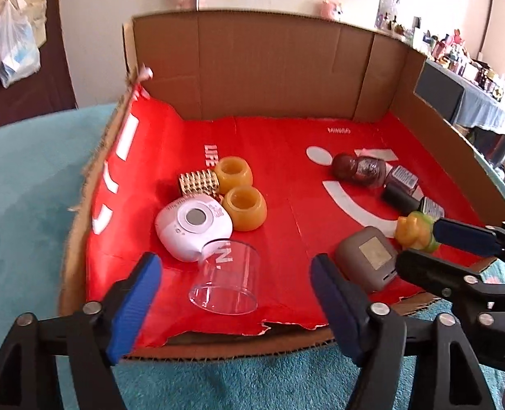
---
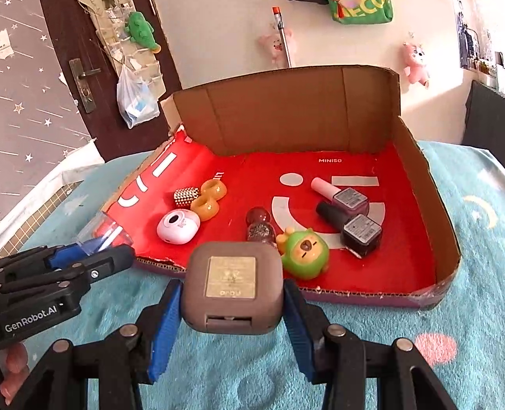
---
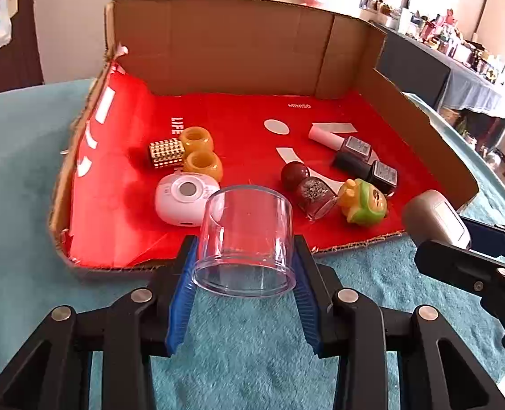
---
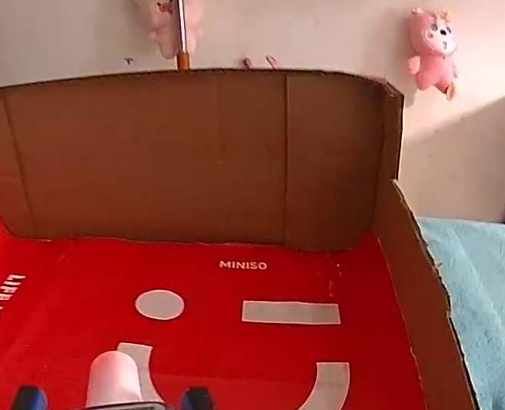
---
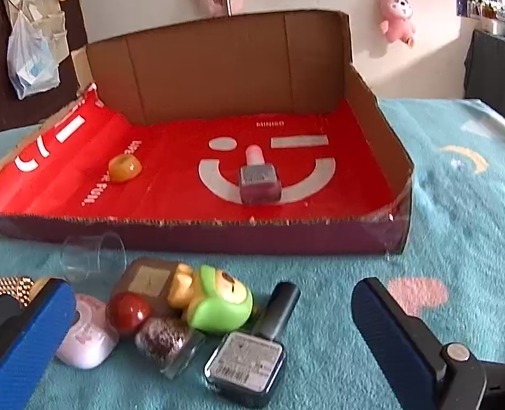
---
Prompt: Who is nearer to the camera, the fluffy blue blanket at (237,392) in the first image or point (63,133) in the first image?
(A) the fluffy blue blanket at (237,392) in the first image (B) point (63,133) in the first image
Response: A

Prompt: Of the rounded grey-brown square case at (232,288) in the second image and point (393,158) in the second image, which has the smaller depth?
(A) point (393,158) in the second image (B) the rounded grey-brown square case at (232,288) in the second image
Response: B

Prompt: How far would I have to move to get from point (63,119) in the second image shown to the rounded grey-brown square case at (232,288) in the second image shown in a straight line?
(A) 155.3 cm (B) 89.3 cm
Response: B

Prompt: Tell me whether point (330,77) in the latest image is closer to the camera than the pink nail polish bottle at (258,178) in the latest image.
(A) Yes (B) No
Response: B

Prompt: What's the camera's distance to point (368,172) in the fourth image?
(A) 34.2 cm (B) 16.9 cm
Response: A

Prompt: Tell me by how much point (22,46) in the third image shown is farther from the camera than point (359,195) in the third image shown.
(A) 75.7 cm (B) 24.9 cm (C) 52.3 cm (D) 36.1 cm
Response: C

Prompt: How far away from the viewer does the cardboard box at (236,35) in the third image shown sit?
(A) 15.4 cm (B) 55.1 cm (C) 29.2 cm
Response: C

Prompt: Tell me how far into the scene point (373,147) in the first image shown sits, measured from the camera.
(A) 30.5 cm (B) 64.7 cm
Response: A

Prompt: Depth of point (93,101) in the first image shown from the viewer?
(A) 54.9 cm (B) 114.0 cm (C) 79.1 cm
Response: B

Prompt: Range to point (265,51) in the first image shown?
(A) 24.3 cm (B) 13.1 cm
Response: A

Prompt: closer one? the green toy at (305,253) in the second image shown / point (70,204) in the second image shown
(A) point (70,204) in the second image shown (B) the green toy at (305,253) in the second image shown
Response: B

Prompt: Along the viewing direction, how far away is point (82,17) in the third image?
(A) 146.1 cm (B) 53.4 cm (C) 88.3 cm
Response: C

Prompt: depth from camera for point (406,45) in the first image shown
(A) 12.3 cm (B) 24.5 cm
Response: B

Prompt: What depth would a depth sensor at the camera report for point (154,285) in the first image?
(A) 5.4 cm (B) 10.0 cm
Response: B

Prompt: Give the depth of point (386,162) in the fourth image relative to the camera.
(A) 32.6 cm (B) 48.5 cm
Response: A

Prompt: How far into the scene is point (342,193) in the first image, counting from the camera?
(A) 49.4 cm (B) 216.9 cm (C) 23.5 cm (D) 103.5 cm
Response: C

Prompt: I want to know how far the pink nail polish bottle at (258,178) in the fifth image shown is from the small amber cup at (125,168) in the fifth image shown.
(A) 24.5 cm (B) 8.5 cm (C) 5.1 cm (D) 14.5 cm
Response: D

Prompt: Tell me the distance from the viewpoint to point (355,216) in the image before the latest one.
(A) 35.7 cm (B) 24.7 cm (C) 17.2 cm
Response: A

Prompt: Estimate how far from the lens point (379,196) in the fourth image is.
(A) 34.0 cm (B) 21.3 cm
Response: A

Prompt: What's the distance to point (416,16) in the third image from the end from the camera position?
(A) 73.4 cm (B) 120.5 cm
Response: B

